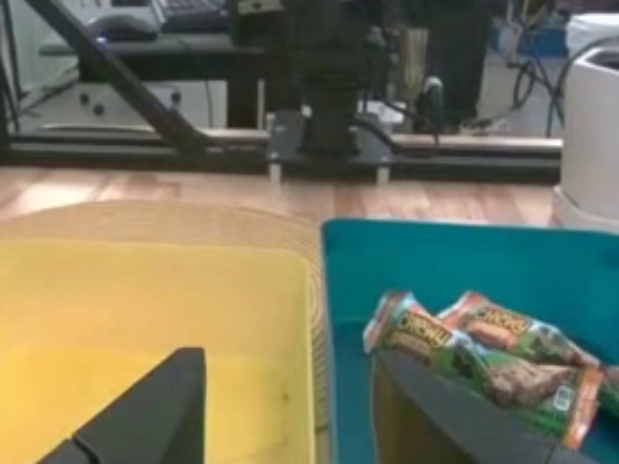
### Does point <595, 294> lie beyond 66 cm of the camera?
No.

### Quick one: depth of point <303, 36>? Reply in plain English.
From where the picture was taken, point <303, 36> is about 55.3 cm away.

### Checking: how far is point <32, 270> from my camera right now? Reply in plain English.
Point <32, 270> sits 40.1 cm from the camera.

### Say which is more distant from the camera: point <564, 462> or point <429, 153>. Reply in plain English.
Seen from the camera, of point <564, 462> and point <429, 153> the further one is point <429, 153>.

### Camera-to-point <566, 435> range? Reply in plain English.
The camera is separated from point <566, 435> by 35.7 cm.

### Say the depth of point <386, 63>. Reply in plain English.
The z-distance from the camera to point <386, 63> is 70.6 cm.

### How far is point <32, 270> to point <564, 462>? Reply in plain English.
The distance separating point <32, 270> and point <564, 462> is roughly 37.6 cm.

